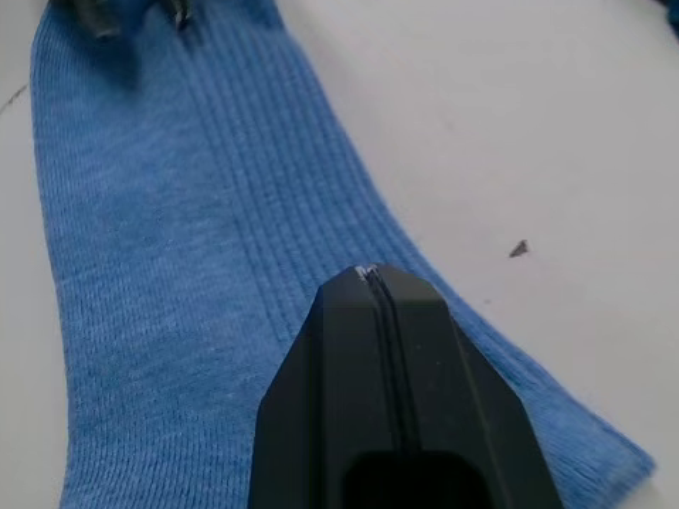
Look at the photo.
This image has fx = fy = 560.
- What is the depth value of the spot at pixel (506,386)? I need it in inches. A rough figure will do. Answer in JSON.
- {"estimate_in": 3}
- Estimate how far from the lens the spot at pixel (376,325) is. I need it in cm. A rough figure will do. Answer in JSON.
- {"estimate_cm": 7}
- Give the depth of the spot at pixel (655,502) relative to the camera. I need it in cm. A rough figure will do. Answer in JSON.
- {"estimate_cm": 11}
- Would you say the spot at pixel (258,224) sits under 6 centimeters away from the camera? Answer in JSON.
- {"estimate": false}
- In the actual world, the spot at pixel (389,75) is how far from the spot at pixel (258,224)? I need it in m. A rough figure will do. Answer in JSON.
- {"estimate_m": 0.07}
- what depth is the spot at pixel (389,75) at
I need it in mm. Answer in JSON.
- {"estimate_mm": 173}
